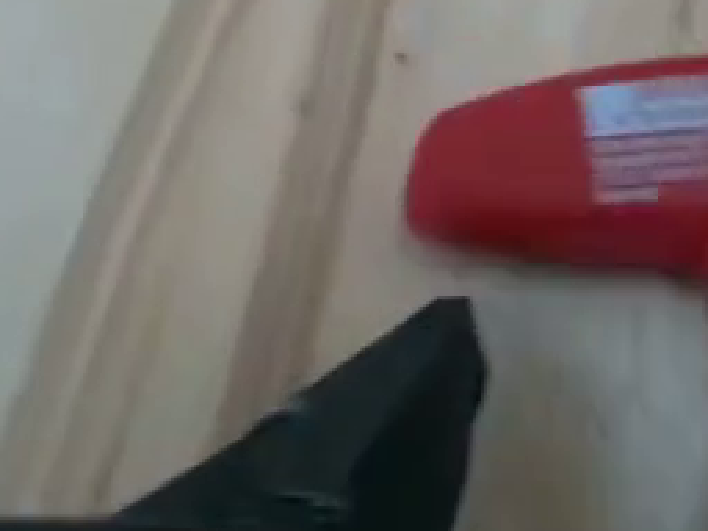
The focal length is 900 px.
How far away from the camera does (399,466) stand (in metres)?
0.08

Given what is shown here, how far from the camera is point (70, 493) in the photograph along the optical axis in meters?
0.10

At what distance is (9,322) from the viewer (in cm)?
9.7

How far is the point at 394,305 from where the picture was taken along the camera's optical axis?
0.10 metres

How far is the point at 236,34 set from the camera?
0.333 feet

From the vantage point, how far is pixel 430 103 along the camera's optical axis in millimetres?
98

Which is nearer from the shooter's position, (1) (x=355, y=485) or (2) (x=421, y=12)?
(1) (x=355, y=485)

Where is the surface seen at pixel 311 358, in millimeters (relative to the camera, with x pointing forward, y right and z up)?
(95, -4, -9)

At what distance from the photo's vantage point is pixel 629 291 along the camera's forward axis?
0.302 feet

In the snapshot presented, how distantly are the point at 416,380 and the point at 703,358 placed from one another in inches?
1.24

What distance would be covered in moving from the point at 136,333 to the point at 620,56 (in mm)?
59

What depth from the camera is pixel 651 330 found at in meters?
0.09

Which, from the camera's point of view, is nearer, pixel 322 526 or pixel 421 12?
pixel 322 526

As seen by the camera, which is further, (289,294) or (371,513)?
(289,294)

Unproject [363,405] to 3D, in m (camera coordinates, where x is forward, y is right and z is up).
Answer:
(0.078, 0.001, -0.012)

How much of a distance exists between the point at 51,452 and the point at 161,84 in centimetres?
3.9

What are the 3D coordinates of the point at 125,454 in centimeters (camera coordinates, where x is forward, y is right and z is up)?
(9.5, -2.1, -1.8)

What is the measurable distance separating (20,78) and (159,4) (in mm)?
16

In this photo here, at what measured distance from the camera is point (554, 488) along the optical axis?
0.294 ft

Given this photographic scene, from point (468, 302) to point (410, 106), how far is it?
2.3 cm
